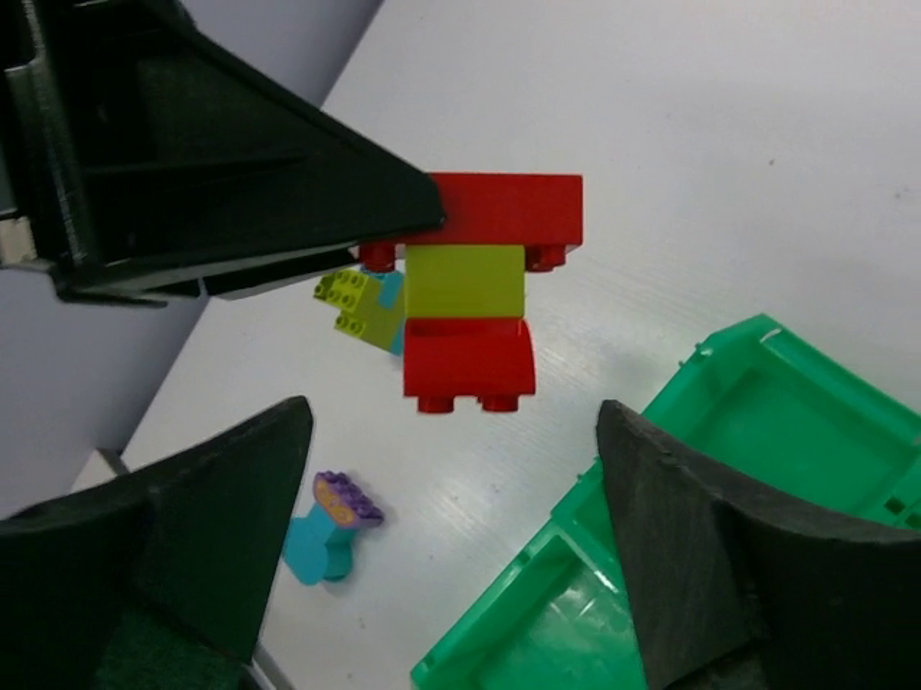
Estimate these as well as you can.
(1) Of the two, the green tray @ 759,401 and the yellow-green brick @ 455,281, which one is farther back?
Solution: The green tray.
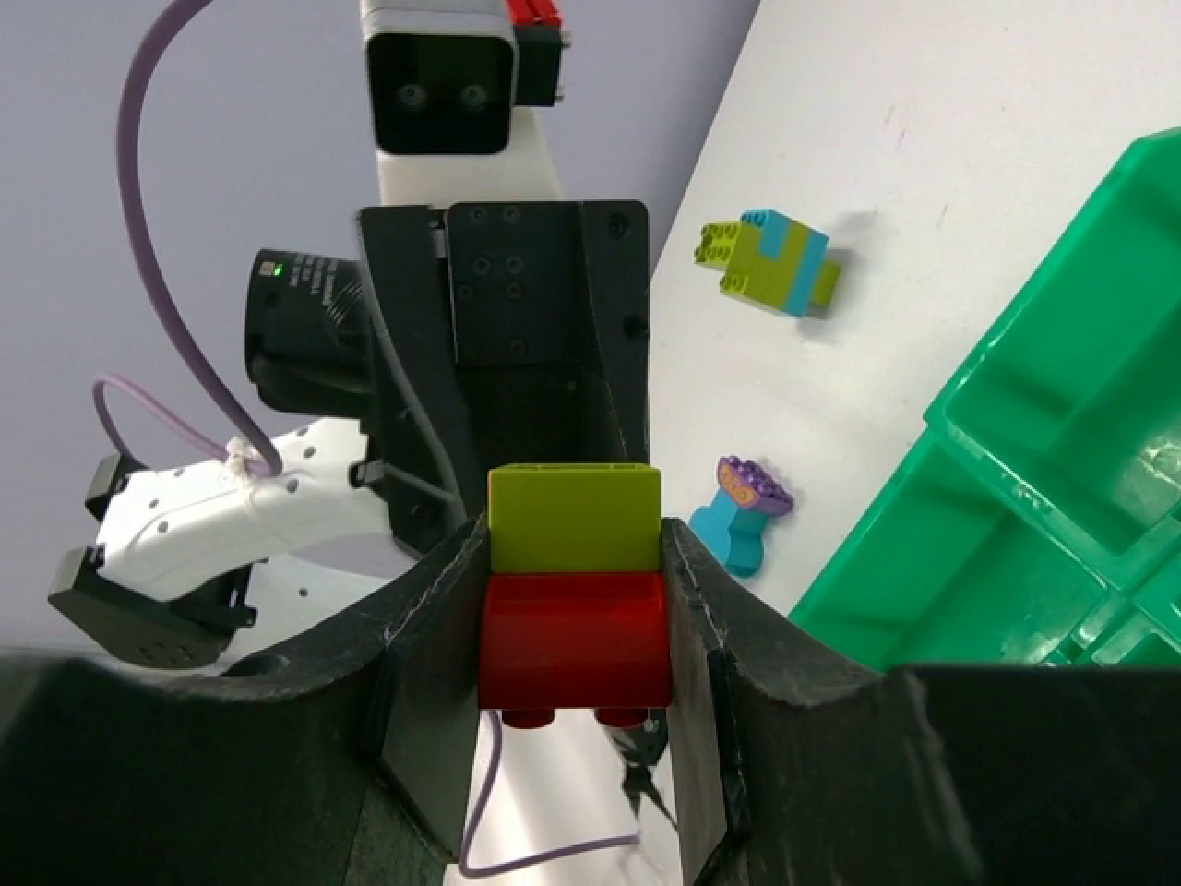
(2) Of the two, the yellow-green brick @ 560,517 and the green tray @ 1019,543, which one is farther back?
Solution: The green tray.
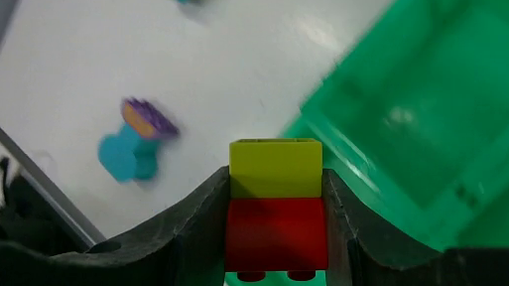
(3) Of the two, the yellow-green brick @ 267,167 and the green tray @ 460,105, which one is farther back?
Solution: The green tray.
